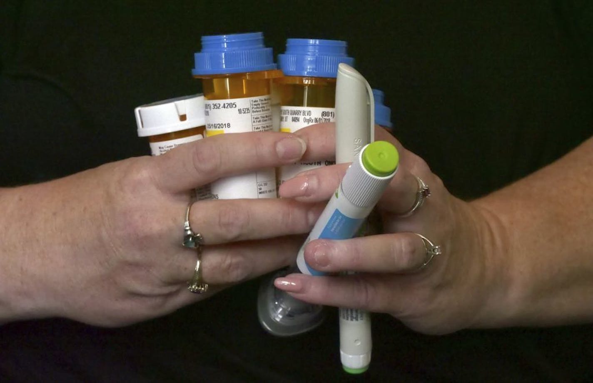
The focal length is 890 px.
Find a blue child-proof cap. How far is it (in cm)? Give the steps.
Location: (233, 54)
Edge pixels: (194, 57), (271, 51)
Apparent size = sqrt((271 - 194)**2 + (57 - 51)**2) = 77 px
Physical size ~ 4.1 cm
Distance from the camera = focal length * physical size / apparent size = 890 * 4.1 / 77 = 47.4 cm
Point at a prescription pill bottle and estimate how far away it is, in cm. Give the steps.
Location: (237, 101)
Edge pixels: (232, 34), (247, 197)
Apparent size = sqrt((247 - 232)**2 + (197 - 34)**2) = 164 px
Physical size ~ 8.6 cm
Distance from the camera = focal length * physical size / apparent size = 890 * 8.6 / 164 = 46.7 cm
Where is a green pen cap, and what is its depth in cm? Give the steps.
Location: (380, 158)
Edge pixels: (362, 156), (399, 161)
Apparent size = sqrt((399 - 362)**2 + (161 - 156)**2) = 37 px
Physical size ~ 1.7 cm
Distance from the camera = focal length * physical size / apparent size = 890 * 1.7 / 37 = 40.9 cm
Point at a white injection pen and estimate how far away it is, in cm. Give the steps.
Location: (345, 152)
Edge pixels: (350, 66), (355, 373)
Apparent size = sqrt((355 - 350)**2 + (373 - 66)**2) = 307 px
Physical size ~ 15.4 cm
Distance from the camera = focal length * physical size / apparent size = 890 * 15.4 / 307 = 44.6 cm
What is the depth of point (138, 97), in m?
0.598
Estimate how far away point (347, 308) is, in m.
0.492
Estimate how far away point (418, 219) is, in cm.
47.9
